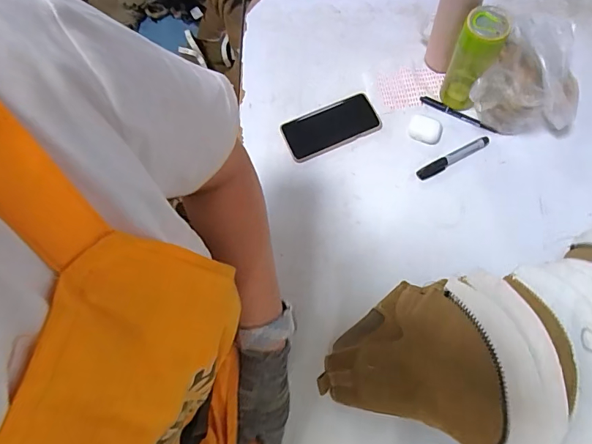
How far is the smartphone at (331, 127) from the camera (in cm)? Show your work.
Edge pixels: (287, 145), (374, 108)
True span across the view ≈ 16.3 cm
Span in the image = sqrt((374 - 287)^2 + (145 - 108)^2) = 95 px
Focal length ≈ 410 px
Depth = focal length * true span / span in the image = 410 * 16.3 / 95 = 70.3 cm
